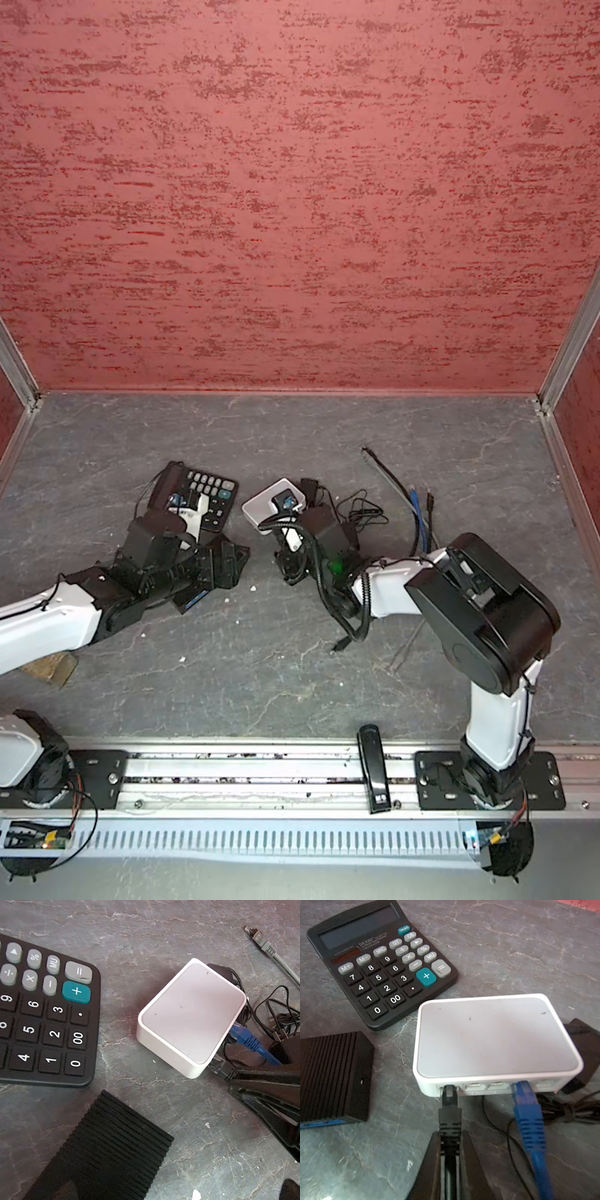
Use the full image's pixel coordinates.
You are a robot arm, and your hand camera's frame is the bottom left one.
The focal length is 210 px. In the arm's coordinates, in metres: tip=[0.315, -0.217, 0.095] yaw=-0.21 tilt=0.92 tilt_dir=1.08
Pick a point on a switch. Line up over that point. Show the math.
Switch: pixel (191, 1016)
Spot straight below the gripper: (146, 1185)
Offset right in the image ≈ 0.029 m
Offset up in the image ≈ 0.127 m
Image right, in the arm's axes = (cos(yaw), sin(yaw)) = (cos(-0.21), sin(-0.21)) = (0.978, -0.208)
Image up, in the arm's axes = (-sin(yaw), cos(yaw)) = (0.208, 0.978)
Move = offset right * image right + offset up * image up = 0.029 * (0.978, -0.208) + 0.127 * (0.208, 0.978) = (0.055, 0.118) m
New position = tip + move = (0.315, -0.217) + (0.055, 0.118) = (0.370, -0.099) m
Length of the move = sqrt(0.055^2 + 0.118^2) = 0.130 m
Lined up before moving (within 0.02 m)? 0.130 >= 0.02, so no
